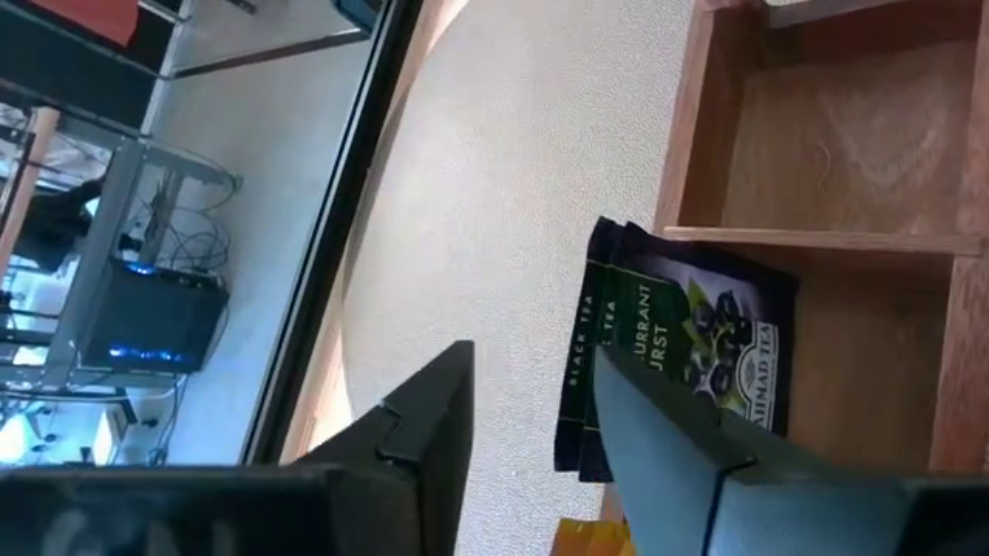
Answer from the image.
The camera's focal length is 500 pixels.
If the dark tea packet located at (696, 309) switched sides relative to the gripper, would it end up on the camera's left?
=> yes
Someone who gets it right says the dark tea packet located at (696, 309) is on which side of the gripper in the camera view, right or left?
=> right
